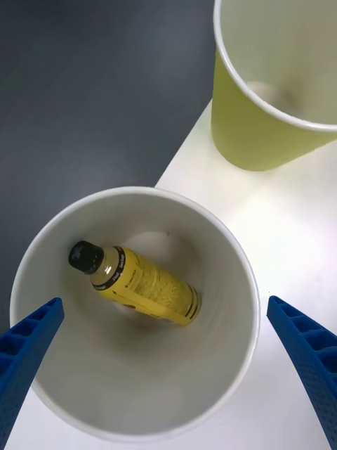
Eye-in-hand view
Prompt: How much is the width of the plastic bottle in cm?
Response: 6.1 centimetres

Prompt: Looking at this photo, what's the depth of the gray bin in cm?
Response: 27.2 centimetres

